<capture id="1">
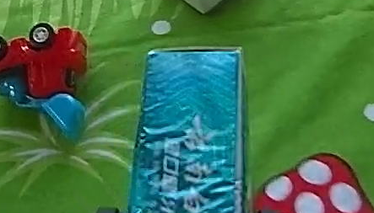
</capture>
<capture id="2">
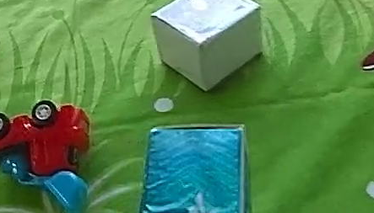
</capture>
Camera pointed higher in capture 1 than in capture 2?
no
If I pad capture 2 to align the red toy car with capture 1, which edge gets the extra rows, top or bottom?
bottom
